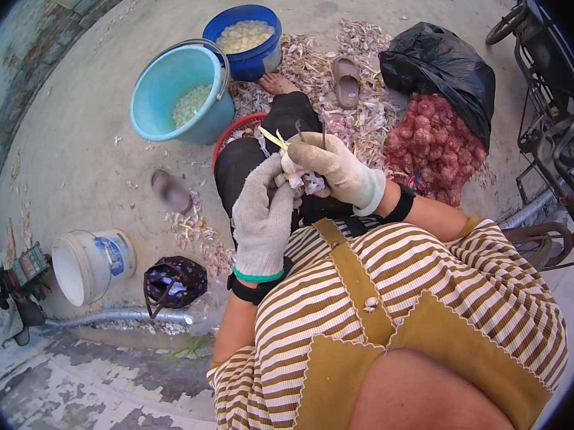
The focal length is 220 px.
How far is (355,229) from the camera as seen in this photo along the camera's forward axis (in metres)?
0.311

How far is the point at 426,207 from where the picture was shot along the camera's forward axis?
257 mm

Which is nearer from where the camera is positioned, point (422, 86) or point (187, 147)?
point (422, 86)

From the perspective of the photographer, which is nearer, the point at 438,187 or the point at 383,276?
the point at 383,276

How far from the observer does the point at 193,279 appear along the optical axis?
2.460 ft

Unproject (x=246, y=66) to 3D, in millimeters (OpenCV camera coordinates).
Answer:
(-132, -510, 621)

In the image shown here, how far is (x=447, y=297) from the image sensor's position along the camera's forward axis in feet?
0.451

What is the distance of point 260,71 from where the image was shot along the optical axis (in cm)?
66.4

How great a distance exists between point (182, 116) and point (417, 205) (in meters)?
0.834

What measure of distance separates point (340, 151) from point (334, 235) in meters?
0.134

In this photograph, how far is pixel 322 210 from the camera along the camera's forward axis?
382mm

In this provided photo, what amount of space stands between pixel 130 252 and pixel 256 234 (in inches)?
36.29

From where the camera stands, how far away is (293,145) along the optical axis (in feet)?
0.722

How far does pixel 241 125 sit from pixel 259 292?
1.961 feet

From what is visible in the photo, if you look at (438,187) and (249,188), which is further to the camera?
(438,187)

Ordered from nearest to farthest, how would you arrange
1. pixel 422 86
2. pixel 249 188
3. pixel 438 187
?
pixel 249 188, pixel 422 86, pixel 438 187

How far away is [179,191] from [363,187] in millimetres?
764

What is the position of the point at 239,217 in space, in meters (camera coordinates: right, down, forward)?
(-0.054, 0.003, 0.243)

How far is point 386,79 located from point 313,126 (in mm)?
508

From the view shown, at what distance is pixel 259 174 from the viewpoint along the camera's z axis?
238 millimetres

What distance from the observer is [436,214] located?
254 millimetres

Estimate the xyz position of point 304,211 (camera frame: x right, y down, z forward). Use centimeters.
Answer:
(3.3, -0.7, 42.5)

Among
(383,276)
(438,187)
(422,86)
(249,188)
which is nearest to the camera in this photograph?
(383,276)
